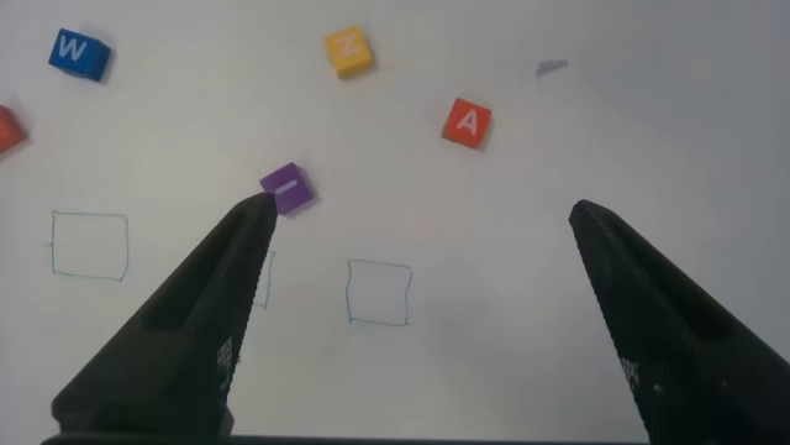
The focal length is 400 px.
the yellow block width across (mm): 33
